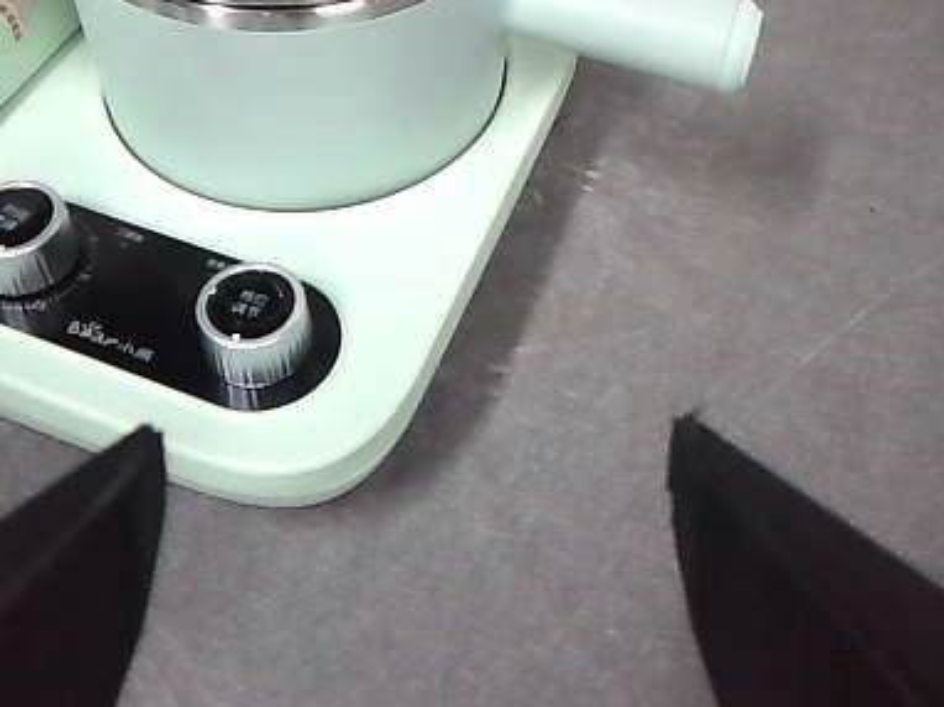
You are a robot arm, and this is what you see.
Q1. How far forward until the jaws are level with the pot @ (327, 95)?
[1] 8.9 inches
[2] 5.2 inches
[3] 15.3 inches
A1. [1] 8.9 inches

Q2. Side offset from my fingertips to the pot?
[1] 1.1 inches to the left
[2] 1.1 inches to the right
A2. [1] 1.1 inches to the left

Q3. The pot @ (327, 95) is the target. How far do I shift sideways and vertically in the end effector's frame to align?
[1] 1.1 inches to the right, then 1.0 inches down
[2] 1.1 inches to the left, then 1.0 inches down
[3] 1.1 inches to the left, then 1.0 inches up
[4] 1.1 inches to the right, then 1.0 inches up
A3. [2] 1.1 inches to the left, then 1.0 inches down

